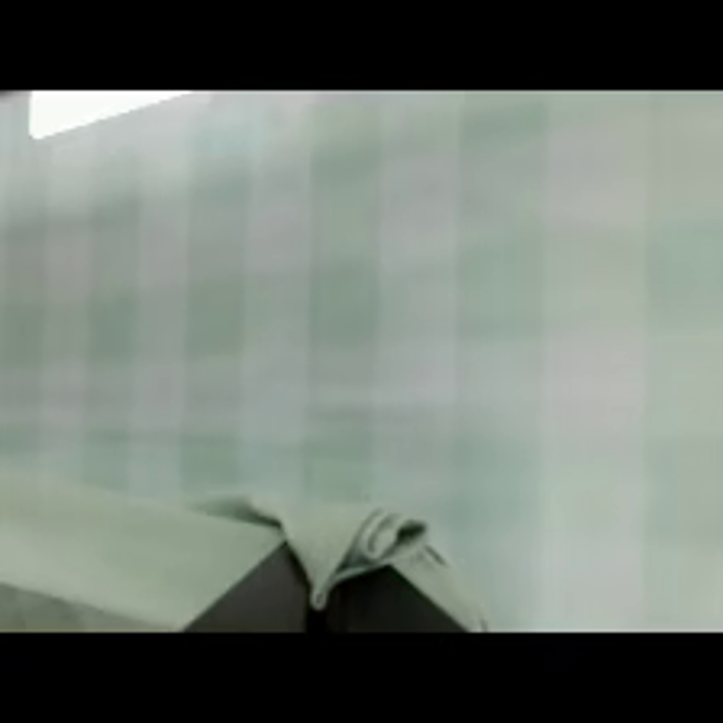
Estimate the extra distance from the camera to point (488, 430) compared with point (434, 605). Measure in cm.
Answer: 18.0 cm
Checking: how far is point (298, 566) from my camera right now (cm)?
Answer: 16.4 cm
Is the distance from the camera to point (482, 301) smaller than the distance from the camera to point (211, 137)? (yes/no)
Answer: Yes
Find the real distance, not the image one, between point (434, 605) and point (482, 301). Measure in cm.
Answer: 21.2 cm
